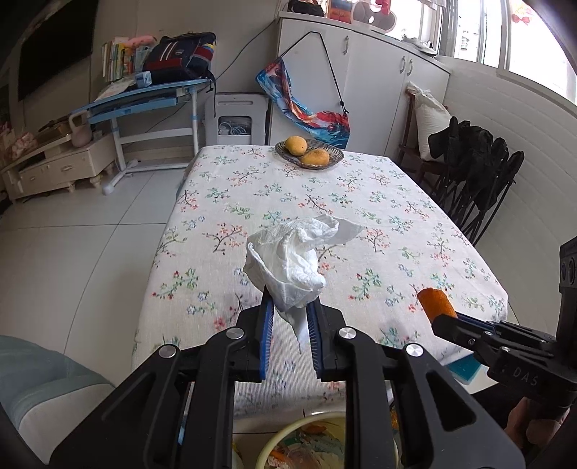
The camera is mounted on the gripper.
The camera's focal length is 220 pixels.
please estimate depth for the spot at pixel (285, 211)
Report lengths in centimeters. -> 31.7
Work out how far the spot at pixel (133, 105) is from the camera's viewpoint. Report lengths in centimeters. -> 74.8
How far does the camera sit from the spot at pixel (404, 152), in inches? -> 50.8
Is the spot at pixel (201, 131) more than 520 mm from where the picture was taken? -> Yes.
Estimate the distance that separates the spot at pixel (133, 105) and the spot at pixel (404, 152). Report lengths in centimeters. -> 163.6
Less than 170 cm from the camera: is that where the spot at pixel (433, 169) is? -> Yes.
